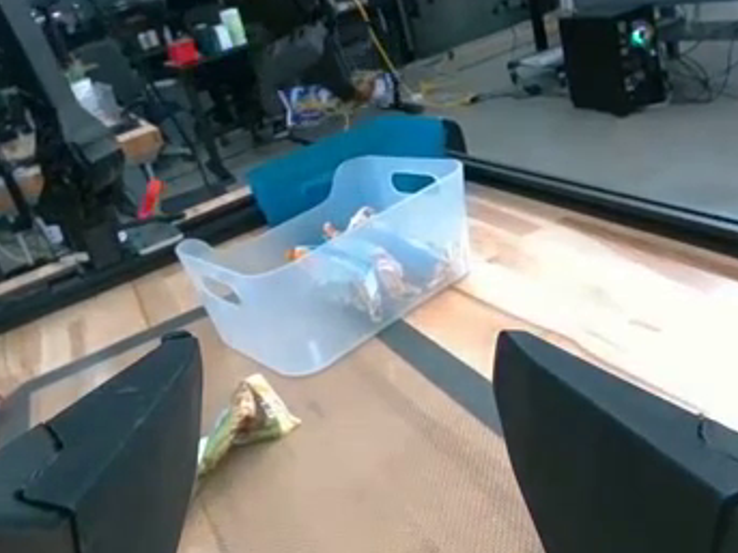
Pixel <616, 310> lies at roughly 444 millimetres from the camera.
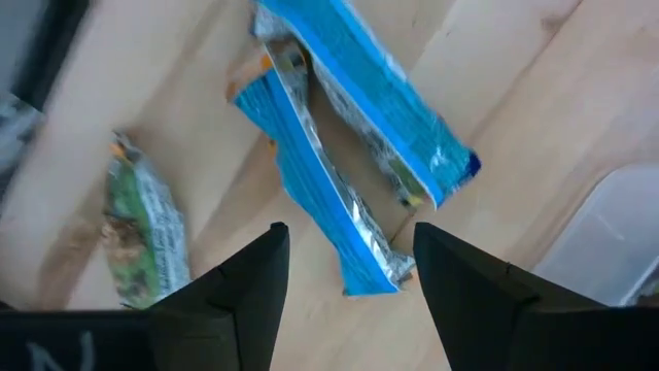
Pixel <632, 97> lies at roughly 148 millimetres from the camera.
